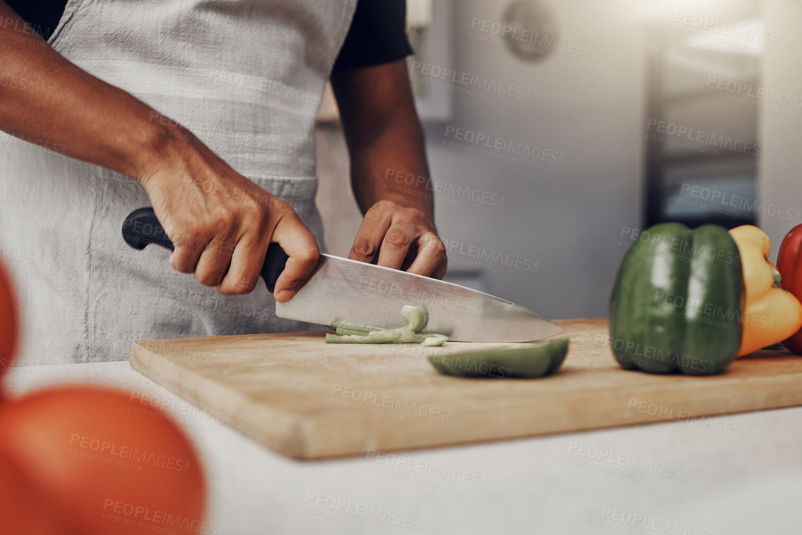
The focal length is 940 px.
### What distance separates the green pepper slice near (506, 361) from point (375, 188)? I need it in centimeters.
45.6 centimeters

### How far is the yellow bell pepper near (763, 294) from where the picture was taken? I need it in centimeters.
67.7 centimeters

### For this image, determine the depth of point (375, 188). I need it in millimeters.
973 millimeters

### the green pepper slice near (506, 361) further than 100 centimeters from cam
no

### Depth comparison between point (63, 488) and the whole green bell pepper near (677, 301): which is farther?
the whole green bell pepper near (677, 301)

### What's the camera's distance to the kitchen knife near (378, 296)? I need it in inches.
28.6 inches

